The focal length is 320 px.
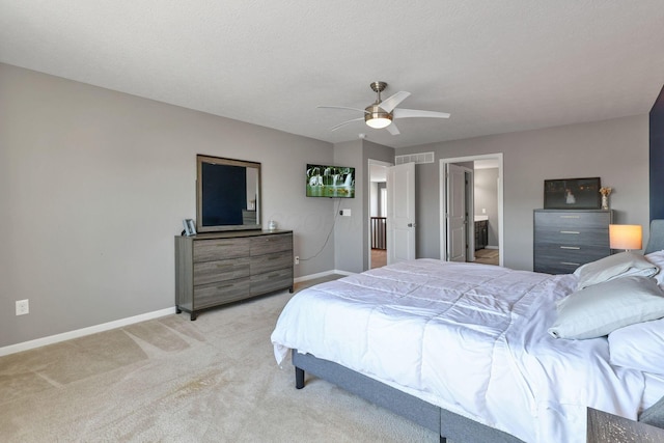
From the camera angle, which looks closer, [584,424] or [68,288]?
[584,424]

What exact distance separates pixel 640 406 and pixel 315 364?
1513 mm

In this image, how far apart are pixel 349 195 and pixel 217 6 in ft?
12.6

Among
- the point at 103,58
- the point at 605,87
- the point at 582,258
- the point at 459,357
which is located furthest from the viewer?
the point at 582,258

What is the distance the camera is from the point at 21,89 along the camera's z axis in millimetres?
2775

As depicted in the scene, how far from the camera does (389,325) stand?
1.67m

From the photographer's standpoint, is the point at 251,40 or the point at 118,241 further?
the point at 118,241

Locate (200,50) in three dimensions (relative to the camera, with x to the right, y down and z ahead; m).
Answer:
(-1.03, -1.34, 2.50)

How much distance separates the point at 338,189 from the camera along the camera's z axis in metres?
5.54

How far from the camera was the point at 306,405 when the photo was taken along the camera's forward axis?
1.99 metres

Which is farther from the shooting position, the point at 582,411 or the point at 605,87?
the point at 605,87

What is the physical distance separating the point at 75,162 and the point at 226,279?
6.20ft

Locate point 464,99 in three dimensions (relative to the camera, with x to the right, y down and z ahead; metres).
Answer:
(1.49, -1.38, 3.59)

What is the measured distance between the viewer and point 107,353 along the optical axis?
2.72m

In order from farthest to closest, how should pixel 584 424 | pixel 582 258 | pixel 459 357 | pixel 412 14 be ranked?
pixel 582 258 > pixel 412 14 > pixel 459 357 > pixel 584 424

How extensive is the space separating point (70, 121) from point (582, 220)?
5.92 metres

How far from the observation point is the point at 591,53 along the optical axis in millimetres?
2543

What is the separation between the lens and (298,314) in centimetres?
207

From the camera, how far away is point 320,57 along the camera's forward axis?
261cm

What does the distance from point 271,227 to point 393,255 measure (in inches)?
92.7

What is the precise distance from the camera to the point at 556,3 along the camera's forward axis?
1948mm

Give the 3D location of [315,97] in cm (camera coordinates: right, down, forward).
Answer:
(-18, -137, 350)

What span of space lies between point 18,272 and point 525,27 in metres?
4.46
